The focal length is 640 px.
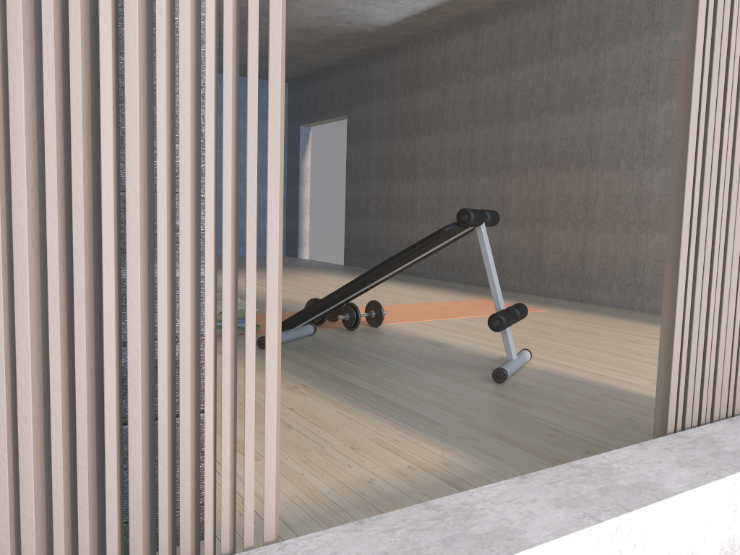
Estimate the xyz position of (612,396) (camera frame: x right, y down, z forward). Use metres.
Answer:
(0.99, 0.48, 2.61)

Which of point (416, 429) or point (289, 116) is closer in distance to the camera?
point (416, 429)

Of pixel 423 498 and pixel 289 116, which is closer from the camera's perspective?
pixel 423 498

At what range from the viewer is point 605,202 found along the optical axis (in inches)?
209

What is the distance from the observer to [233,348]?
0.86 m

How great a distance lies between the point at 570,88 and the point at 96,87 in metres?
5.43

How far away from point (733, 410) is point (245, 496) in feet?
4.11

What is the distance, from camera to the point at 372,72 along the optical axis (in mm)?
8186

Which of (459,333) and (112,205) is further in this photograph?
(459,333)

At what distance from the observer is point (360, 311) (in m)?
4.71

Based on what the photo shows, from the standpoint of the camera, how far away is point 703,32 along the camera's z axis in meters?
1.32

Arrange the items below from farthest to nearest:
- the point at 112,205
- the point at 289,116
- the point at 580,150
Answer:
the point at 289,116 > the point at 580,150 > the point at 112,205

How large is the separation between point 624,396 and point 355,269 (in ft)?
18.9

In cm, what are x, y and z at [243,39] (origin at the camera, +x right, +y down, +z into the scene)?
(-152, -286, 771)

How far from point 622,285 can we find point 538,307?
0.71 m

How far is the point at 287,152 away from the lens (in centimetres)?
1033

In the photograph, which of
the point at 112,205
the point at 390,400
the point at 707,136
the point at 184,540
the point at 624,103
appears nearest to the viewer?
the point at 112,205

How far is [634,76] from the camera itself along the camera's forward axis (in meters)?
5.05

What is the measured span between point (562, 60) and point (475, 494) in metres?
5.35

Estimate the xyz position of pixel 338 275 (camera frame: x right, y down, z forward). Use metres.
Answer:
(-0.36, -0.02, 7.39)

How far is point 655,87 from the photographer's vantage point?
490cm

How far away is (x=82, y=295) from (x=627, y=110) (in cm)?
516

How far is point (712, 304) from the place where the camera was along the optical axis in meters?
1.44
